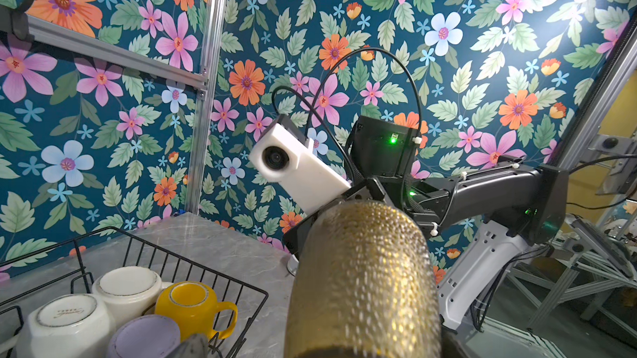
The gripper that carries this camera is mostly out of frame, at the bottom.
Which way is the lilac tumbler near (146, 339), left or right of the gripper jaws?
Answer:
left
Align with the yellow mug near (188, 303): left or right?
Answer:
left
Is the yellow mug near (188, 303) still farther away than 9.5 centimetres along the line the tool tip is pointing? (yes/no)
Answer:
yes
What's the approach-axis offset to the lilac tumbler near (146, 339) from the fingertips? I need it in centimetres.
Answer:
10.4 centimetres
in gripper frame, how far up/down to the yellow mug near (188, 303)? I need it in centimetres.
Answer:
17.0 centimetres down
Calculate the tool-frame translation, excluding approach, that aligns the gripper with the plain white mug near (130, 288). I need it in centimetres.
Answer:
28.1 centimetres left, 16.0 centimetres down
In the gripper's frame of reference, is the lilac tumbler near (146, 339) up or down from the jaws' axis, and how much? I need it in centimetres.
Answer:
13.1 centimetres down
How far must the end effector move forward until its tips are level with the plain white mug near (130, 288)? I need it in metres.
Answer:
0.205 metres
